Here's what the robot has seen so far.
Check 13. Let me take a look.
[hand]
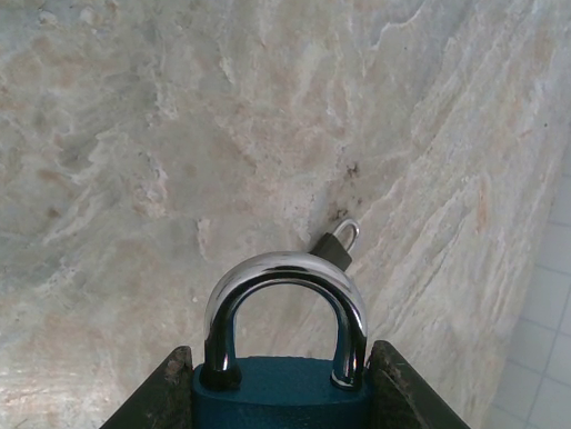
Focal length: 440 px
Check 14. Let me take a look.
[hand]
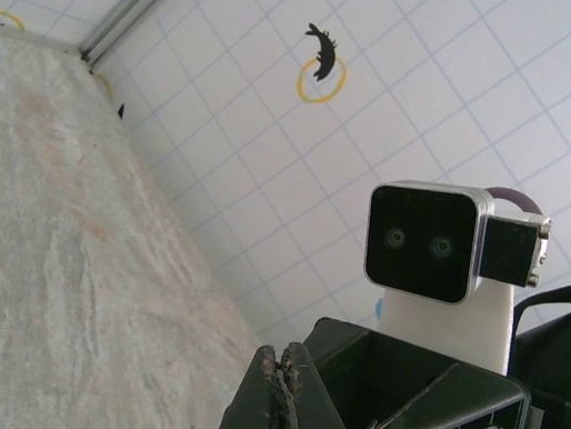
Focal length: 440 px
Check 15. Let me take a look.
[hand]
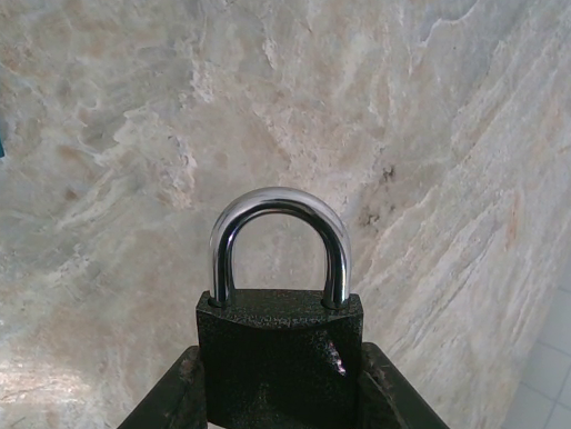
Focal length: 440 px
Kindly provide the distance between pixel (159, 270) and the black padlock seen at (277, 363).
About 13.6 cm.
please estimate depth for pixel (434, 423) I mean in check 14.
About 10.9 cm.
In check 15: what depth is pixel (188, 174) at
About 20.6 cm.
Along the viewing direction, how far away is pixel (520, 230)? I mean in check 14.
About 15.1 cm.
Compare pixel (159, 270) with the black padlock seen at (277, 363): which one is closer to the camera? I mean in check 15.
The black padlock seen at (277, 363).
